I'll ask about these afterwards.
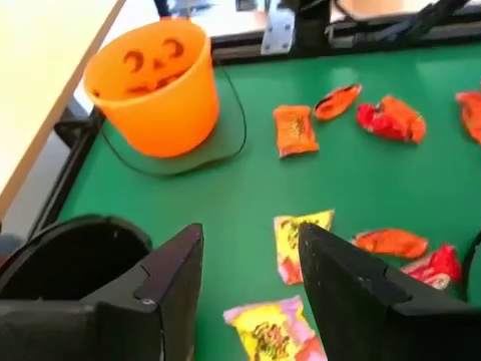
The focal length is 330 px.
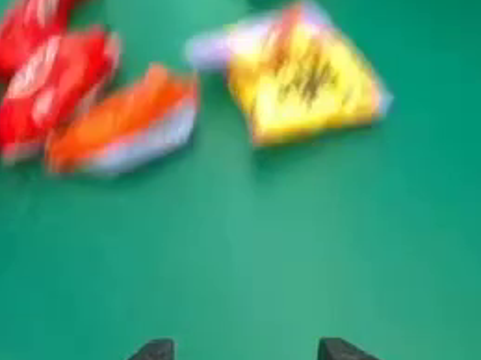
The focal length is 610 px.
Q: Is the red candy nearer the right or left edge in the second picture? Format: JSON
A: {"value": "left"}
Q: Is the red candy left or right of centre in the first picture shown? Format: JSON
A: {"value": "right"}
